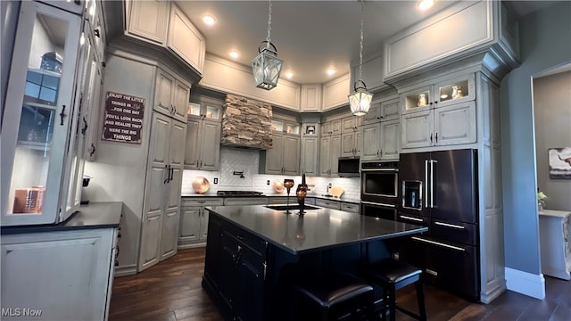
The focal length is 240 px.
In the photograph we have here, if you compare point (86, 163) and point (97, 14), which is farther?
point (86, 163)

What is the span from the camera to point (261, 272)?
1.67 m

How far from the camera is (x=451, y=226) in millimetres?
2924

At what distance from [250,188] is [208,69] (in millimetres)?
2606

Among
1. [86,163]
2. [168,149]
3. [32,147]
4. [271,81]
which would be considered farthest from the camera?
[168,149]

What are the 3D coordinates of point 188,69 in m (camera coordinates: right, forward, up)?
(-1.48, 3.68, 1.40)

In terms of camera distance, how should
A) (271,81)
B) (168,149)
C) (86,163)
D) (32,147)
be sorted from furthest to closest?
(168,149)
(86,163)
(271,81)
(32,147)

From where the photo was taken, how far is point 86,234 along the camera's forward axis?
1.56 m

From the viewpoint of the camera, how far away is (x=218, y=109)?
484 centimetres

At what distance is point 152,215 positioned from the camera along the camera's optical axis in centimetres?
324

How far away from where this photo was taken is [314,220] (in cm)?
220

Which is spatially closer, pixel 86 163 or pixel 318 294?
pixel 318 294

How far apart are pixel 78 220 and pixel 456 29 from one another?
4.26 m

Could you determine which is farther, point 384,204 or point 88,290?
point 384,204

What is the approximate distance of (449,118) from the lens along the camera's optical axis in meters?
3.09

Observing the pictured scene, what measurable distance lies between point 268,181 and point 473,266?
3.96 meters

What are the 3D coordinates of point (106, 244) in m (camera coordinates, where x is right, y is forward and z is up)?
(-1.21, 1.62, -0.57)

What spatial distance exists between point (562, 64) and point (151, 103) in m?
5.05

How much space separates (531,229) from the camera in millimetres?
2934

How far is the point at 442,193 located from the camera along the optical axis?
9.95 feet

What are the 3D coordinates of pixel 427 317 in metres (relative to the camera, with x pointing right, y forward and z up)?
(1.35, 2.29, -1.50)

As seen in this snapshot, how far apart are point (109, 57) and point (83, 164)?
1.54 m

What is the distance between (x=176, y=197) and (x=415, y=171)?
11.7 ft
